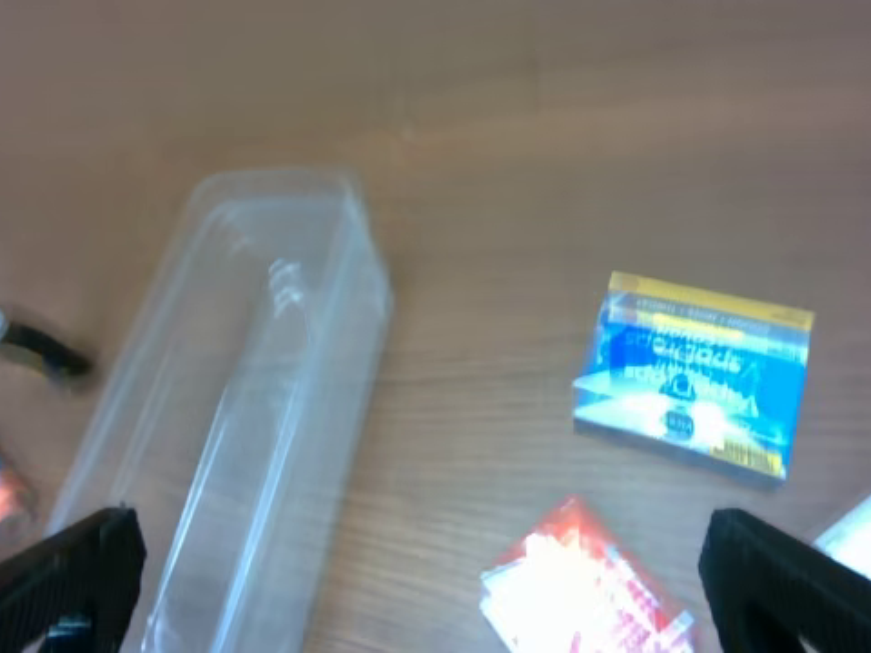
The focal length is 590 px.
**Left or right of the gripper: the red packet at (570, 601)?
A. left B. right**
B

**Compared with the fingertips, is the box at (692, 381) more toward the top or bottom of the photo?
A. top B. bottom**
A

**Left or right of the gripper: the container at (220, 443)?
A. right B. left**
B

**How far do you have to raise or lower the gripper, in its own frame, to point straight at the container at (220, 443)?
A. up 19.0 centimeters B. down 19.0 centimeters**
B

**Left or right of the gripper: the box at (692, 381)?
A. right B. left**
A

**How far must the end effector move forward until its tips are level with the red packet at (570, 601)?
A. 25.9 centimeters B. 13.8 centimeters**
B

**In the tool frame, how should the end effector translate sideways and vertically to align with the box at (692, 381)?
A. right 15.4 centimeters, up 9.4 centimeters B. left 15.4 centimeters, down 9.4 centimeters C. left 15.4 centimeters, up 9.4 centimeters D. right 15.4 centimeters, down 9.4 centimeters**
D

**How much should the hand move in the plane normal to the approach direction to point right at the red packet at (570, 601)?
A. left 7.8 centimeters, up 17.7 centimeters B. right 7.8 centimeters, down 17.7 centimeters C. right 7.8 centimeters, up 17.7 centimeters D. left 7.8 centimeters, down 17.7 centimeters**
B

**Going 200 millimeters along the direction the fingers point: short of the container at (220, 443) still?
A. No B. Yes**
B

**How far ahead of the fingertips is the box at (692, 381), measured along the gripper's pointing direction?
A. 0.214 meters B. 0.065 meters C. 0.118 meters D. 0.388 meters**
A

